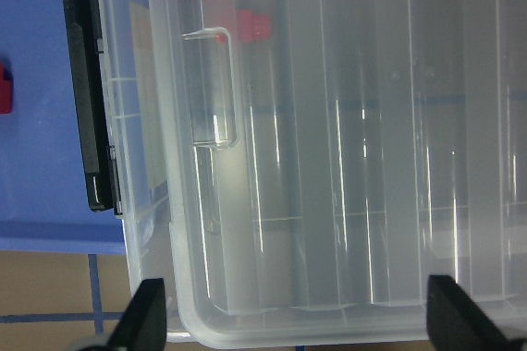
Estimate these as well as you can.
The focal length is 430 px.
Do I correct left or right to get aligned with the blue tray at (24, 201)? Left.
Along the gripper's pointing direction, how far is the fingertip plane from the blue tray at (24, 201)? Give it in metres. Approx. 0.330 metres.
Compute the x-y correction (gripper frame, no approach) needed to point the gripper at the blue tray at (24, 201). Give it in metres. Left: 0.289 metres, then down: 0.062 metres.
